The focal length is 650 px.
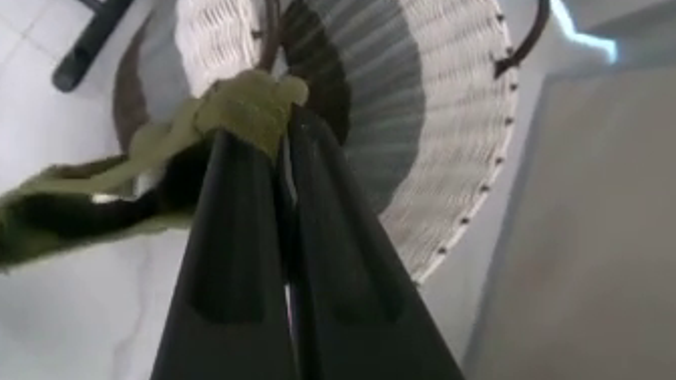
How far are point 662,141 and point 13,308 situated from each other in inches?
44.05

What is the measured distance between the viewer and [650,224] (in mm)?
1197

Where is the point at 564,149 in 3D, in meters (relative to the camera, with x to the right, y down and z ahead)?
(0.433, -0.083, 1.384)

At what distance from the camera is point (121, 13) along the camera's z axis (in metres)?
0.936

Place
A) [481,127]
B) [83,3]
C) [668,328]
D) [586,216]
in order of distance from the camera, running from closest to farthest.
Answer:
1. [481,127]
2. [83,3]
3. [668,328]
4. [586,216]

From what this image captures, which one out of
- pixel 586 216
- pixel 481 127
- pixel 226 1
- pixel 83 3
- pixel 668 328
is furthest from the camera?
pixel 586 216

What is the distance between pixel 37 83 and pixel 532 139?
995 millimetres

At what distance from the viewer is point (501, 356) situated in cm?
124.1

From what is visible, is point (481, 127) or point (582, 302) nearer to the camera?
point (481, 127)

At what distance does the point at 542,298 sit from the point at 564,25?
2.100 ft

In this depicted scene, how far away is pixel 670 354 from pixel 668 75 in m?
0.540

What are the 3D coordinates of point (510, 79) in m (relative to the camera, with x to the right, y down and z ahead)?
(0.177, -0.120, 0.733)

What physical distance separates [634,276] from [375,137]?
0.537 m

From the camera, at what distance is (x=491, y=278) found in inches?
52.45

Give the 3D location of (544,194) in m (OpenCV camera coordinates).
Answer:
(0.386, 0.004, 1.359)

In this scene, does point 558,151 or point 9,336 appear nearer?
point 9,336

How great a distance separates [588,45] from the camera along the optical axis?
158.0cm

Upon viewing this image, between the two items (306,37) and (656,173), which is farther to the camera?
(656,173)

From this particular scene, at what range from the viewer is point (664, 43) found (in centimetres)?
148.1

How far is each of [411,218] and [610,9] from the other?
0.944m

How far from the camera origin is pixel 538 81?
149.4 cm

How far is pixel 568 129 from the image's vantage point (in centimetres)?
140.5

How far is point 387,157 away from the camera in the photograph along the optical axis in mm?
876
